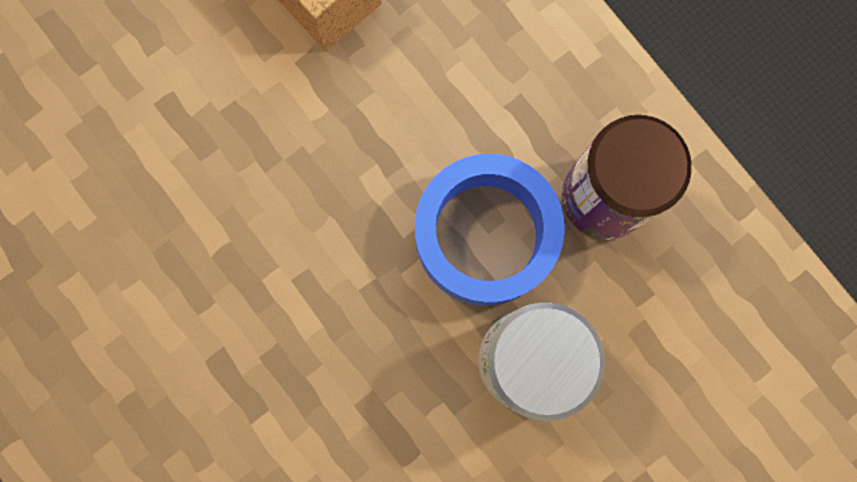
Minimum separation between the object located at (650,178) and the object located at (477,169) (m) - 0.010 meters
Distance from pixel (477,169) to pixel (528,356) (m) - 0.148 meters
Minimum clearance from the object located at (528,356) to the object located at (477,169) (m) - 0.009 meters
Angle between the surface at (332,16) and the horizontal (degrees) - 90 degrees
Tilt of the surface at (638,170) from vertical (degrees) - 90 degrees
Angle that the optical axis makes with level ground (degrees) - 83 degrees
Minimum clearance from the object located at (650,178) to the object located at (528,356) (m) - 0.066 meters
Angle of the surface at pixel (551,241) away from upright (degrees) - 90 degrees
